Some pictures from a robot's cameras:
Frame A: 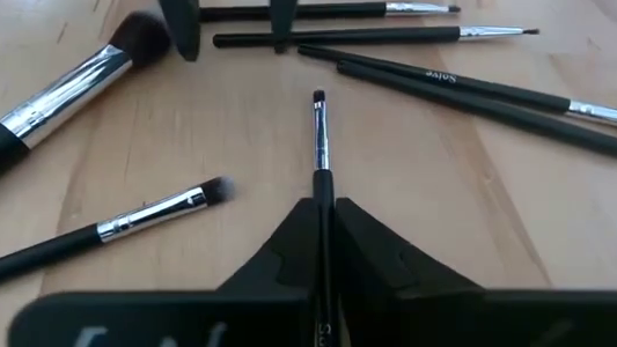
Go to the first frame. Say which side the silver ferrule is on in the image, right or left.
left

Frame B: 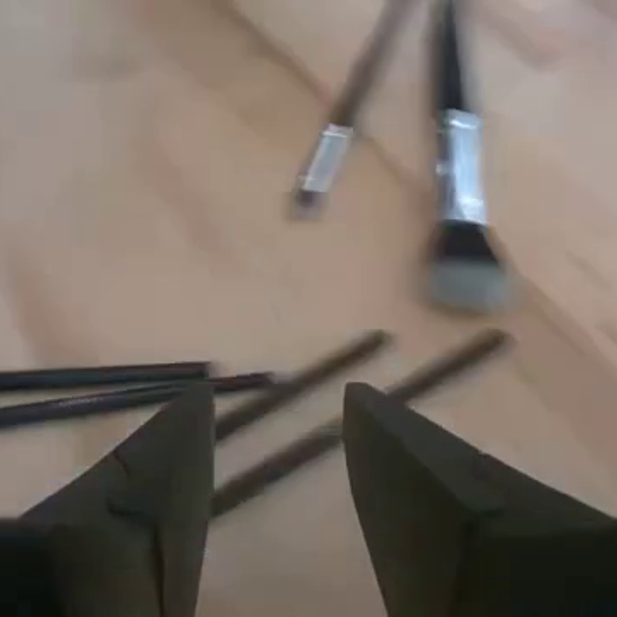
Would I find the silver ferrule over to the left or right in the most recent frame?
right

